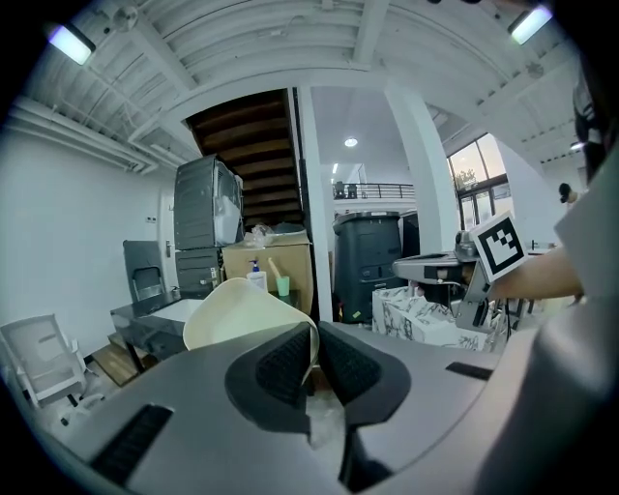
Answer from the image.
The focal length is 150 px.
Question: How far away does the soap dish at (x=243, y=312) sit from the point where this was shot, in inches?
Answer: ~5.0 inches

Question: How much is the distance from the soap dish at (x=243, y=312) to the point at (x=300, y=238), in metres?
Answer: ~0.896 metres

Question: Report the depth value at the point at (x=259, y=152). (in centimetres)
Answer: ~169.8 centimetres

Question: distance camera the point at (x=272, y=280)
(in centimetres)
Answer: ~82.3 centimetres

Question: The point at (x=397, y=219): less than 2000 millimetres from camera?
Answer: yes

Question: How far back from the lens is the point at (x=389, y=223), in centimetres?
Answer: ~111.8 centimetres

